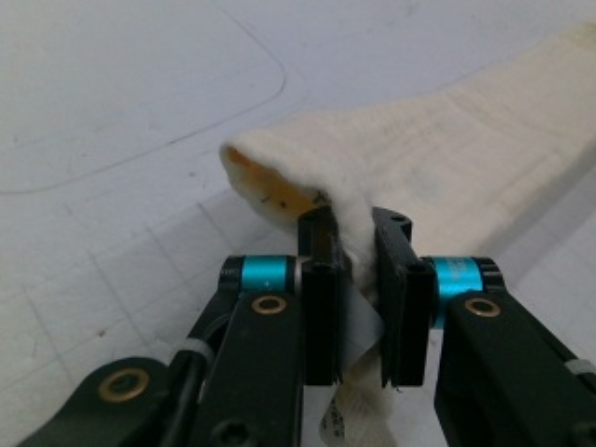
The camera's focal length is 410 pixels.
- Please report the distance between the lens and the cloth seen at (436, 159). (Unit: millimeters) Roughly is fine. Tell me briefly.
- Roughly 177 mm.
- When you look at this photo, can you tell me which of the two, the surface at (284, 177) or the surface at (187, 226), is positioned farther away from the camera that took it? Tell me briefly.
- The surface at (187, 226), by depth.
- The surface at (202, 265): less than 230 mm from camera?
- Yep
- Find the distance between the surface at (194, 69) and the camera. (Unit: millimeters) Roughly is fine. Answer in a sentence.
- I'd estimate 195 mm.
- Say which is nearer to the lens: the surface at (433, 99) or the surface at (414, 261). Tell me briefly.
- the surface at (414, 261)
